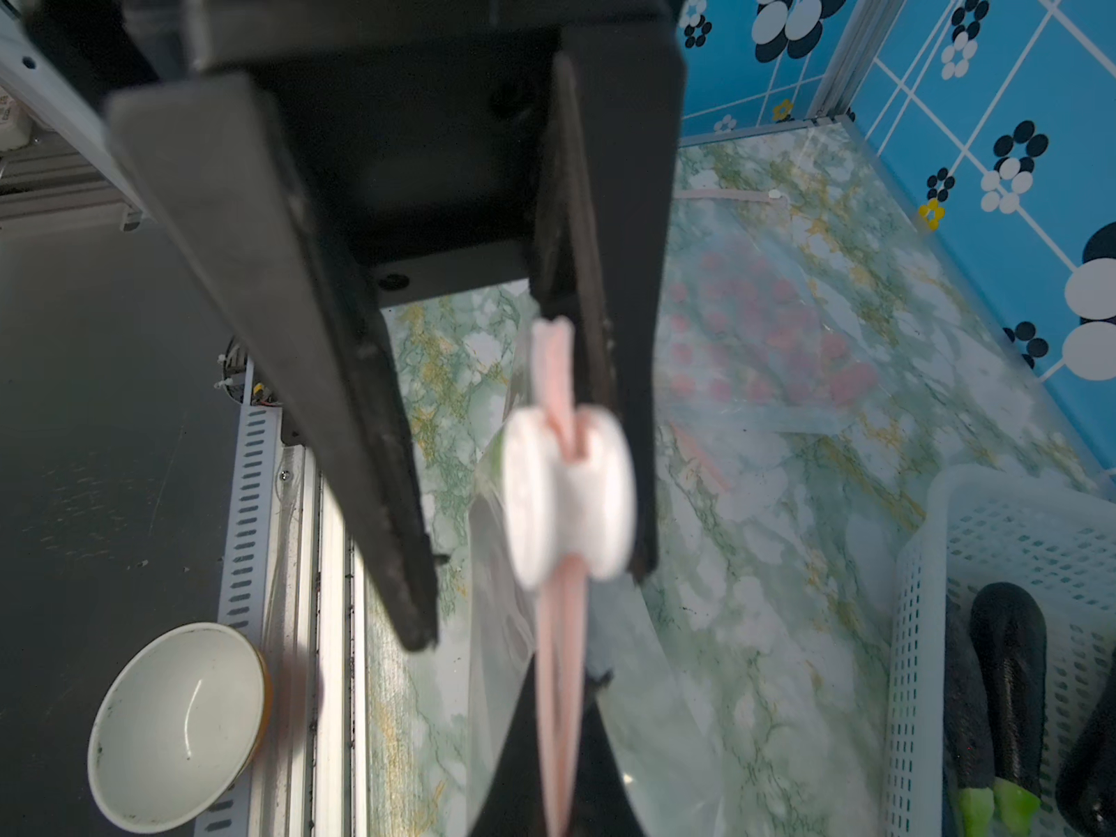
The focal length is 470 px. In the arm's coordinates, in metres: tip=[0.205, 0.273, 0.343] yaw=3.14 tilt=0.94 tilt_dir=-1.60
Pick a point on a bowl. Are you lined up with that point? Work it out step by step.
Bowl: at (176, 725)
Where the gripper would land if it went straight down: (525, 670)
Gap right in the image ≈ -0.275 m
Gap up in the image ≈ -0.037 m
Image right, in the arm's axes = (cos(yaw), sin(yaw)) = (cos(3.14), sin(3.14)) = (-1.000, 0.002)
Image up, in the arm's axes = (-sin(yaw), cos(yaw)) = (-0.002, -1.000)
Move = gap right * image right + gap up * image up = -0.275 * (-1.000, 0.002) + (-0.037) * (-0.002, -1.000) = (0.275, 0.036) m
New position = tip + move = (0.205, 0.273) + (0.275, 0.036) = (0.480, 0.309) m
Distance to move = sqrt(0.275^2 + 0.036^2) = 0.277 m
Lined up (within 0.02 m)? 0.277 >= 0.02, so no
